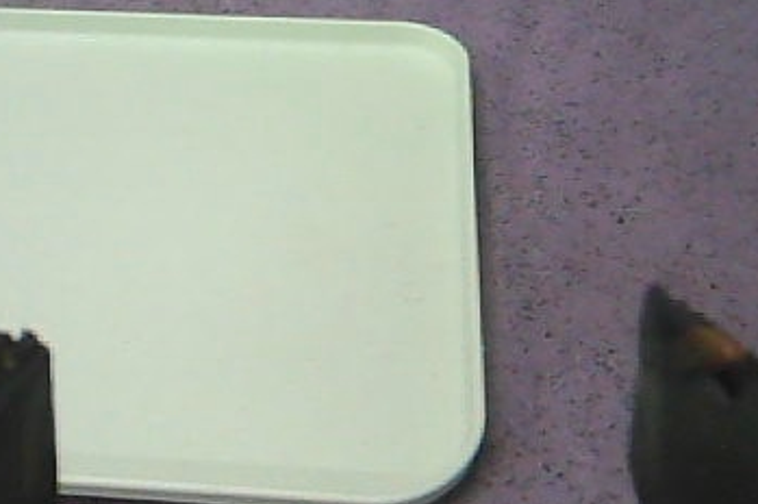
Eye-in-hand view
> What is the remaining forward travel for the fingers to reach the tray located at (222, 207)? Tell me briefly.
11.2 inches from the fingertips.
> how far left or right do the fingers have to go to be in line with the tray located at (222, 207)
Tell me briefly.
Something like 1.6 inches to the left.
